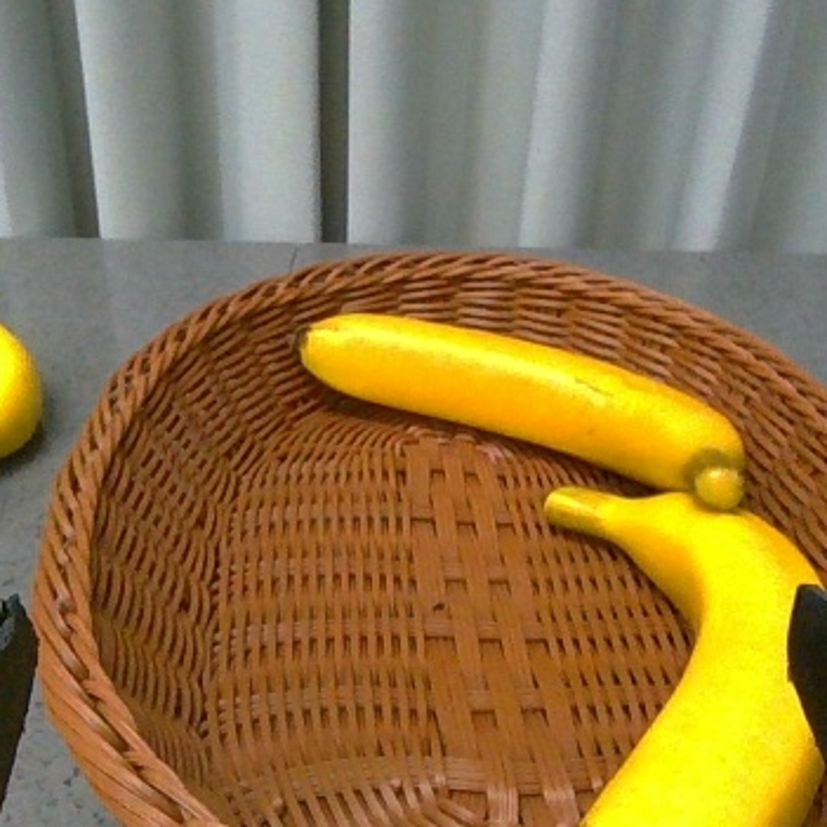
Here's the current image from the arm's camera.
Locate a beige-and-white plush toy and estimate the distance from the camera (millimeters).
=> I can't find the beige-and-white plush toy in this picture.
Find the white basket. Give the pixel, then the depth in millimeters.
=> I don't see a white basket.
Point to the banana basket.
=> x=498, y=267
